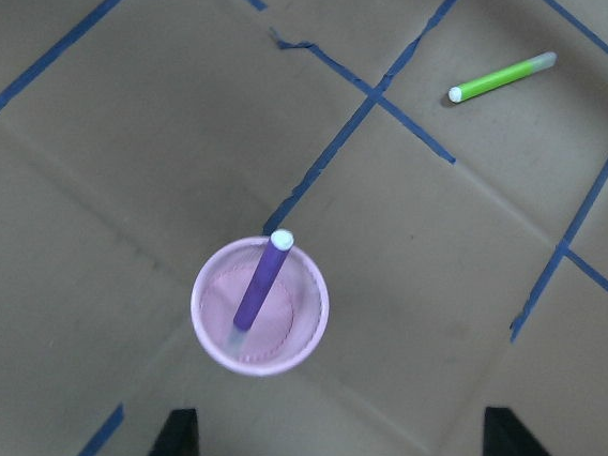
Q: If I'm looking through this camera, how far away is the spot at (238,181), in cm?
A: 43.7 cm.
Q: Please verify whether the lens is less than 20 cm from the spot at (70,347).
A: No.
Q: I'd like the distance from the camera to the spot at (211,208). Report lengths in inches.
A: 16.8 in.
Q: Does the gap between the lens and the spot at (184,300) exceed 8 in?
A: Yes.
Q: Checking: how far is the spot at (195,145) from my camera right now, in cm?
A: 43.6 cm.
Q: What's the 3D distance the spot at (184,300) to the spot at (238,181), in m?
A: 0.112 m.
